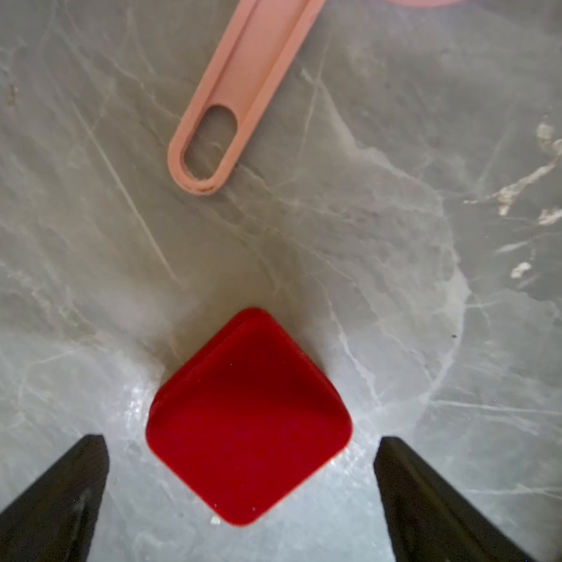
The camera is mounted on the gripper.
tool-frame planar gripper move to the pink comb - Right 0 centimeters and up 9 centimeters.
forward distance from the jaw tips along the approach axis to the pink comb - 6 centimeters.
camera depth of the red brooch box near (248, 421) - 11 centimeters.
